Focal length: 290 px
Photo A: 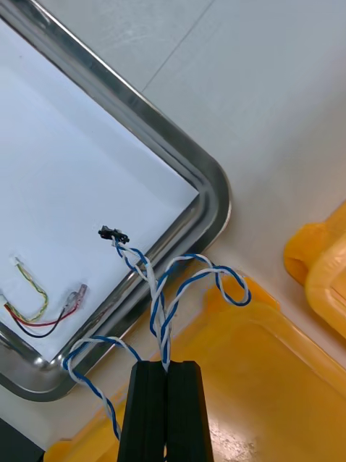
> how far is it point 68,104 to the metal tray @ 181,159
Around 3.9 inches
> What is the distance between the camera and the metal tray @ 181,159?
Around 8.0 inches
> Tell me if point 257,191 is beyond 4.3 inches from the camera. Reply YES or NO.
YES
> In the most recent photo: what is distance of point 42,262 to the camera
Around 9.7 inches
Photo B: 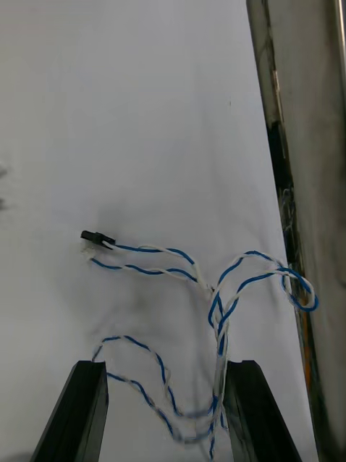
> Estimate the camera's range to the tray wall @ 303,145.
Around 3.9 inches
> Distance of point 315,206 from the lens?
Around 4.0 inches
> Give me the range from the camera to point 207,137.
Around 4.4 inches
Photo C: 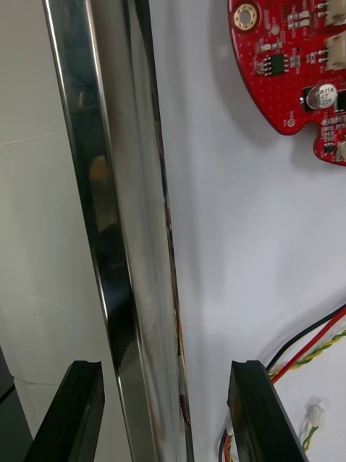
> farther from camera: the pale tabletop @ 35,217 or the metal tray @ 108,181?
The pale tabletop
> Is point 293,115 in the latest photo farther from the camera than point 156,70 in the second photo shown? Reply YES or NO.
NO
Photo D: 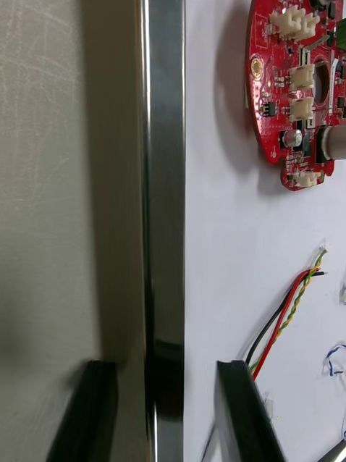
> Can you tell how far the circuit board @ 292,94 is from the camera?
Around 4.5 inches
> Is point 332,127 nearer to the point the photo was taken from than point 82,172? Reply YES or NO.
NO
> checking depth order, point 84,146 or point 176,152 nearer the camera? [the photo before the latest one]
Point 84,146
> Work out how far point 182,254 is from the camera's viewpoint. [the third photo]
Around 4.6 inches
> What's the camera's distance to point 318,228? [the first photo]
Around 8.7 inches
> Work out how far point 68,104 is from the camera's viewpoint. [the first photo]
Around 8.5 inches
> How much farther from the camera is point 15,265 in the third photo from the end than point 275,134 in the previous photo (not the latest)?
0.9 inches
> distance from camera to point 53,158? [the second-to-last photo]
Around 4.3 inches
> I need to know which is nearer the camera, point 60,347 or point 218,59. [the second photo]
Point 218,59
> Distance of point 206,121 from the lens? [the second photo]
Around 4.3 inches
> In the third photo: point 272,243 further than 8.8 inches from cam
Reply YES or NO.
NO
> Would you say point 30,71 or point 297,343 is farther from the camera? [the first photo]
Point 30,71
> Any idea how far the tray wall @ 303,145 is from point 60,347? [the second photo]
Around 5.2 inches
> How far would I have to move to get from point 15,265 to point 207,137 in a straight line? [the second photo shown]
Around 3.8 inches
